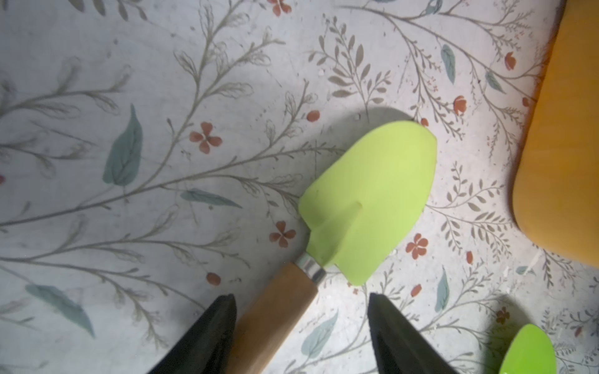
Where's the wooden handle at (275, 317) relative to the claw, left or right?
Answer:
Left
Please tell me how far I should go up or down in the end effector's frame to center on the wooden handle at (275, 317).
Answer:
Down 0.5 cm
